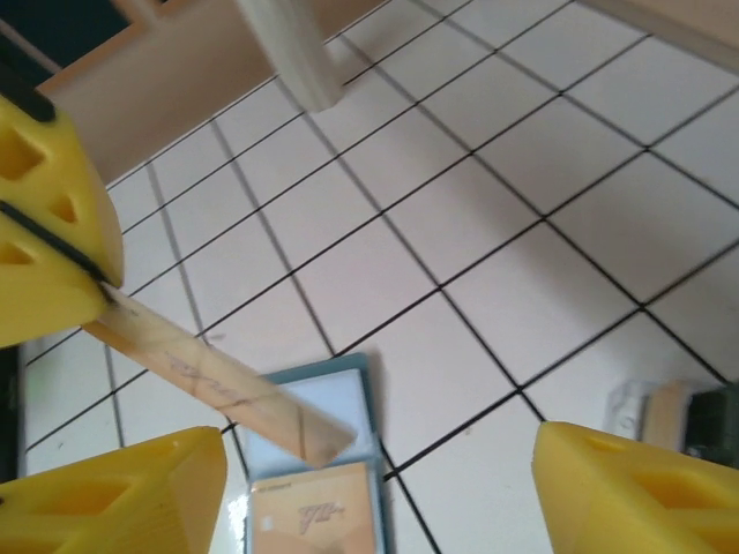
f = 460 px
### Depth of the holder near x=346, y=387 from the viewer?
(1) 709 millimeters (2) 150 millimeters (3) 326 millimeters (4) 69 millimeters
3

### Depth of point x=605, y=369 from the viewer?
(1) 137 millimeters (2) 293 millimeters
2

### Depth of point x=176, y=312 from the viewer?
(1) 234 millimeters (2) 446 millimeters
2

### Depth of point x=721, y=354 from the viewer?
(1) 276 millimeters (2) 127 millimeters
1

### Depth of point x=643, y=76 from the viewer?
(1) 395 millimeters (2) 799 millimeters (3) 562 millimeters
1

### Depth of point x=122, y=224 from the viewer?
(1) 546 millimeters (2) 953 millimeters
1

